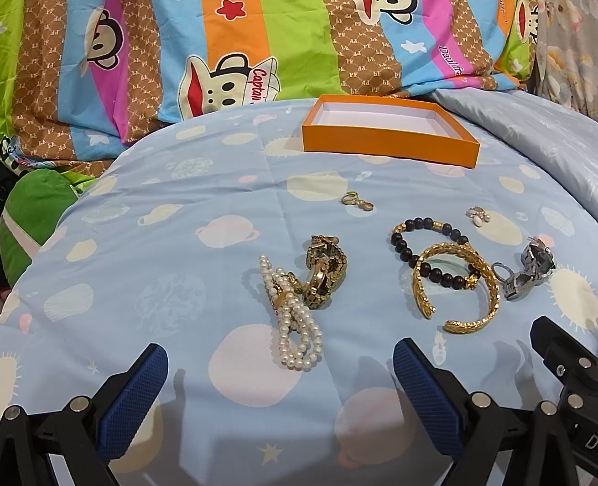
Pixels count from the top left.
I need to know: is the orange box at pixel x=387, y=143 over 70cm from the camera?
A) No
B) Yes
A
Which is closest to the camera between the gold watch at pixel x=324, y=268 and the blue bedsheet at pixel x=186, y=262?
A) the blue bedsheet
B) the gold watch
B
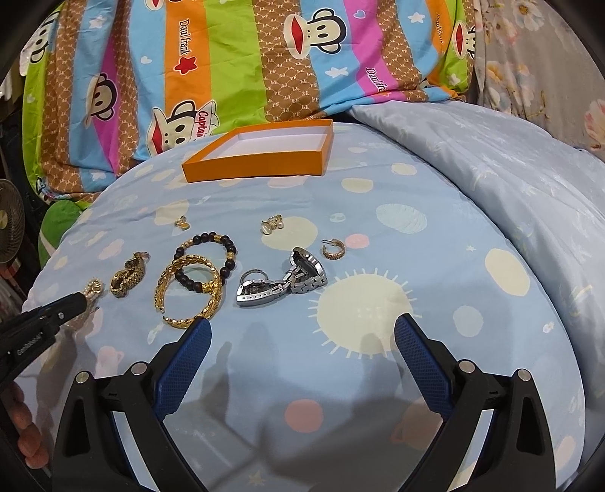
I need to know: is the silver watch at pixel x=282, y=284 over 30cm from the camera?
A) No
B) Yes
A
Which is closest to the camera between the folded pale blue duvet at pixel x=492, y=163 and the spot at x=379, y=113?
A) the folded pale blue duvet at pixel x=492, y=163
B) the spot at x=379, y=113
A
